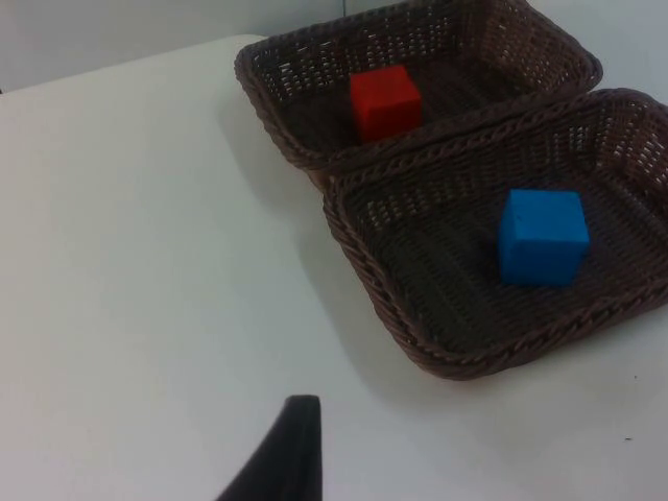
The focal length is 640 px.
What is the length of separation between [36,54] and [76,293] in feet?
1.022

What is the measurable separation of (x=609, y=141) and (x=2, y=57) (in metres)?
0.595

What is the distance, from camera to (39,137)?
635 millimetres

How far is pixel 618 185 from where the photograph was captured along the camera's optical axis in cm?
54.1

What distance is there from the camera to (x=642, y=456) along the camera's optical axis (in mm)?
405

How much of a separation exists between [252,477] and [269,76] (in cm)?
56.5

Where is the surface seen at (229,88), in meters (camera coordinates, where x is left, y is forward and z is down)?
(0.114, 0.676, -0.183)

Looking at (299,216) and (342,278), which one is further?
(299,216)

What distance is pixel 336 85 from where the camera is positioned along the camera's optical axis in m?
0.637

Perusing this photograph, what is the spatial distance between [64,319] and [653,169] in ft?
1.581

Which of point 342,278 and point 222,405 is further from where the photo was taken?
point 342,278

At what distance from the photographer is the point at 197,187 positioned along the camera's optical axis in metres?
0.580

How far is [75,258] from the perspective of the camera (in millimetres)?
532

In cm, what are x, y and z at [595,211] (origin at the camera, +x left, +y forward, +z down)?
(-21.0, 52.5, -4.1)

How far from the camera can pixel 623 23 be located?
2.368ft

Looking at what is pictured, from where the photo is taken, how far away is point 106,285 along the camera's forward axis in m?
0.511

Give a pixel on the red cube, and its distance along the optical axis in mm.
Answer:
(385, 101), 539 mm

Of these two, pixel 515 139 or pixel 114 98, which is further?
pixel 114 98
